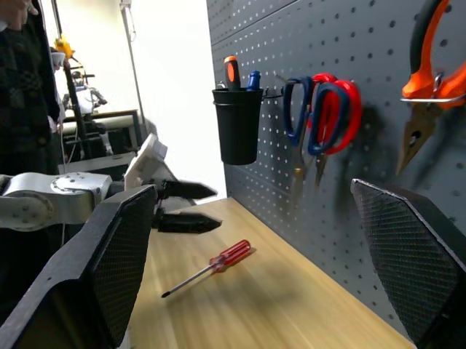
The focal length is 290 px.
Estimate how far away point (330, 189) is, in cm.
40.5
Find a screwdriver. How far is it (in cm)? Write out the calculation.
Position in the image: (238, 251)
Opposite edges: (162, 297), (250, 245)
Span in pixels = √((250 − 162)² + (297 − 245)²) = 102 px
Real span ≈ 17.4 cm
Distance from the camera = focal length × real span ÷ span in pixels = 290 × 17.4 ÷ 102 = 49.5 cm
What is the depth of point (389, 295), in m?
0.084
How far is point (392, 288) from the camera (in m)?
0.081
